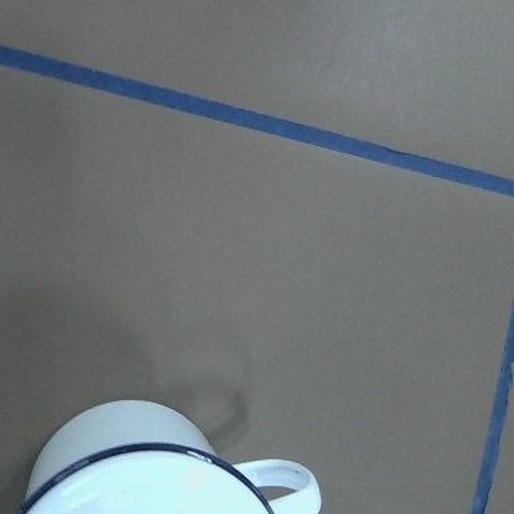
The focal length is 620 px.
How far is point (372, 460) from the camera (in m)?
0.348
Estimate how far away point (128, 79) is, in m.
0.327
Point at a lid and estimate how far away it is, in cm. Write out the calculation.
Location: (145, 501)
Edge pixels: (27, 501), (266, 501)
Span in the image = 266 − 27 = 239 px
Physical span ≈ 8.8 cm
Depth = focal length × physical span / span in the image = 620 × 8.8 / 239 = 22.8 cm
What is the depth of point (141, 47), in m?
0.329
